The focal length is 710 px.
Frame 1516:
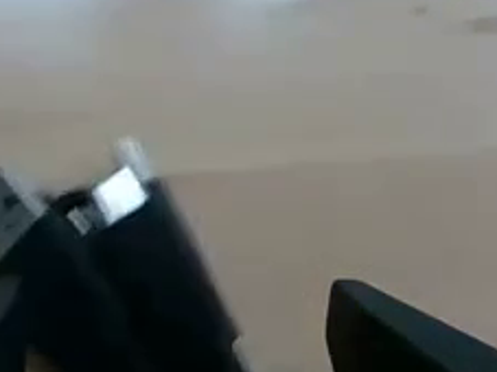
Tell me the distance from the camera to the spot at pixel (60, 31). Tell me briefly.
About 167 millimeters.
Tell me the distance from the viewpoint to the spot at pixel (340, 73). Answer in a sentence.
The spot at pixel (340, 73) sits about 205 millimeters away.
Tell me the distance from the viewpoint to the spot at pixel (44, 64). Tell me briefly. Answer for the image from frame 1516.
Close to 160 millimeters.
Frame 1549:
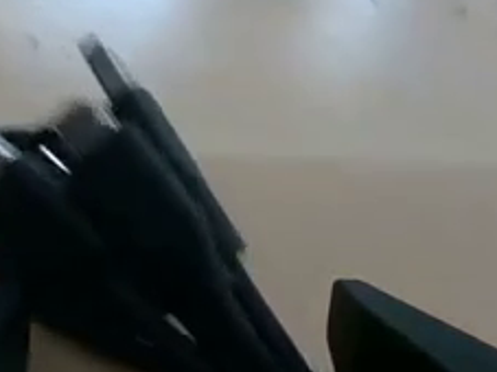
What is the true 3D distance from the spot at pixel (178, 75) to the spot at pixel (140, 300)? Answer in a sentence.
The distance is about 64 millimeters.
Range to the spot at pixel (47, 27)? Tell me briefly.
Looks like 148 millimeters.
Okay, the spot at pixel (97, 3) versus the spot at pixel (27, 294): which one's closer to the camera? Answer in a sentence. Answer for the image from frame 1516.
It's the spot at pixel (27, 294).
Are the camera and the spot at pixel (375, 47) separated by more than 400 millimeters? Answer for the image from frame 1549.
No.
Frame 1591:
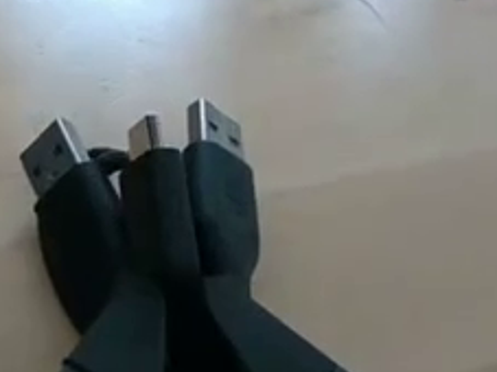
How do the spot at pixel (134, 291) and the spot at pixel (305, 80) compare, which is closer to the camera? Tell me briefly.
The spot at pixel (134, 291), by the look of it.
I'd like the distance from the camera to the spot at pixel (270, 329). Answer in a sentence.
The spot at pixel (270, 329) sits about 87 millimeters away.
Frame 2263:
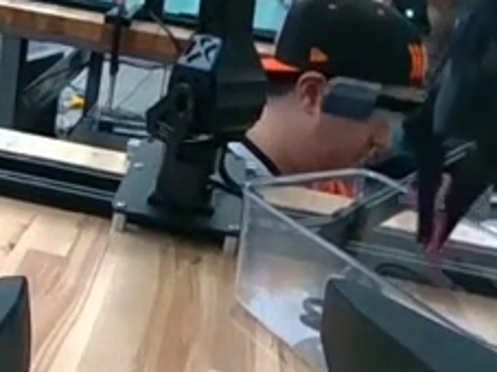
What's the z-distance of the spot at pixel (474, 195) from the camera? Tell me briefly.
493 millimeters from the camera.
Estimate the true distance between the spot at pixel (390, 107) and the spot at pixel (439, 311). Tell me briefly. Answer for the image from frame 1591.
Looks like 53 millimeters.
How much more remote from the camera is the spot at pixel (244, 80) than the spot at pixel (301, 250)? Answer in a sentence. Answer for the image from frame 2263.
The gap is 107 millimeters.
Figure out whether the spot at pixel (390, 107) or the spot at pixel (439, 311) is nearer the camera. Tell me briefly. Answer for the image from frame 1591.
The spot at pixel (439, 311), I think.
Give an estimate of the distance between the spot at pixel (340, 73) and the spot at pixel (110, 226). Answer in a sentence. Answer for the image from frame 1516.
That's roughly 100 millimeters.
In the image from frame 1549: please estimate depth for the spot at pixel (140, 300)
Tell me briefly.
Maybe 106 millimeters.
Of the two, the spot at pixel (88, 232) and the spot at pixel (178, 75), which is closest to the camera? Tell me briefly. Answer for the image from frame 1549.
The spot at pixel (88, 232), by the look of it.
